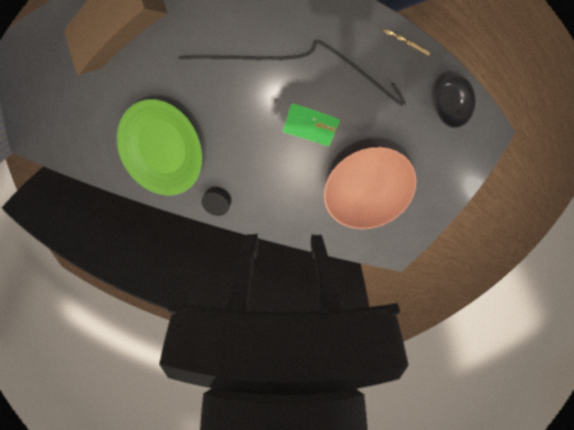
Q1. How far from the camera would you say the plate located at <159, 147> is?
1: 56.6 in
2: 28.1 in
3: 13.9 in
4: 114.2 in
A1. 3

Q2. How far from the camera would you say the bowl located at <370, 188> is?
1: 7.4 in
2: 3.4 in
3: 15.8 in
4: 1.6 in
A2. 3

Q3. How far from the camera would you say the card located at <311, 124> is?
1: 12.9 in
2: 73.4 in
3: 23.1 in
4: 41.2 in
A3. 1

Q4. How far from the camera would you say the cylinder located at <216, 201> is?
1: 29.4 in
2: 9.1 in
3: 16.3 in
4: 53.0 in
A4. 3

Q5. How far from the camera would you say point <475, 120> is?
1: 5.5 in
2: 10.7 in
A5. 2

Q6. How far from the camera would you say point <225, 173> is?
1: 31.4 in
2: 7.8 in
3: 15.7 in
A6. 3

